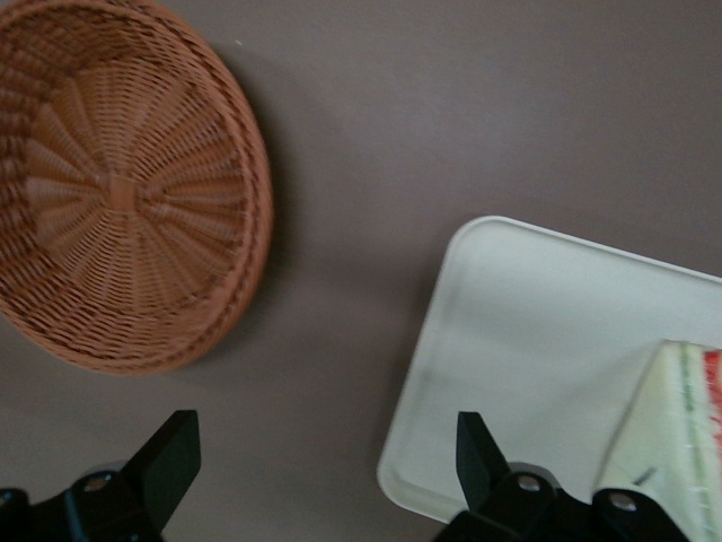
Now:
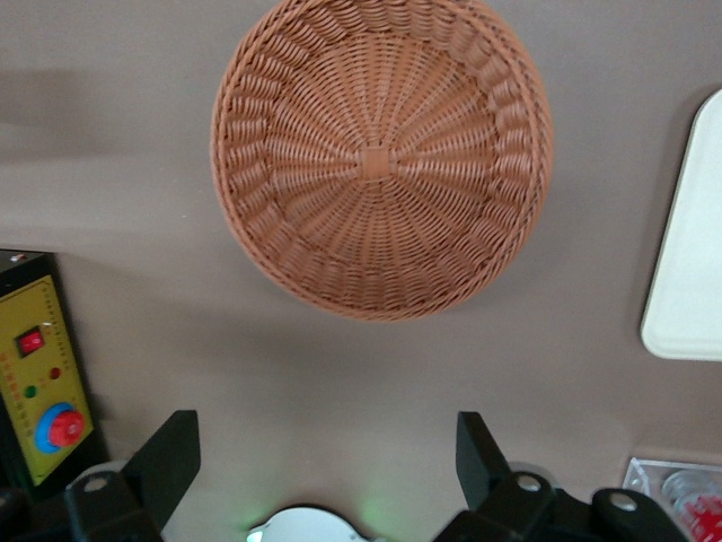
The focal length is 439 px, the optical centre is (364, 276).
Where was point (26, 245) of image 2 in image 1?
out of view
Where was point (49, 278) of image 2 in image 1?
out of view
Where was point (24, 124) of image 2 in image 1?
out of view
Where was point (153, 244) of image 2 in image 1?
out of view
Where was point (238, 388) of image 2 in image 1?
out of view
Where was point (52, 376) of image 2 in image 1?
out of view
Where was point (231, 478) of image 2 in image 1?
out of view
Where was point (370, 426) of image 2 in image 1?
hidden
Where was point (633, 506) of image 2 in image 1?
on the gripper
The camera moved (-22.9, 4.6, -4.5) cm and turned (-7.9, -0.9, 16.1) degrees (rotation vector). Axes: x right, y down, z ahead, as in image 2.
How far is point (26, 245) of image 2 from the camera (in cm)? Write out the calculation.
Same point in image 1: out of view, so can't triangulate
Depth ≈ 51.6 cm
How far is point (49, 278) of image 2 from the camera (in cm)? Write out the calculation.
Same point in image 1: out of view, so can't triangulate
Depth ≈ 50.8 cm
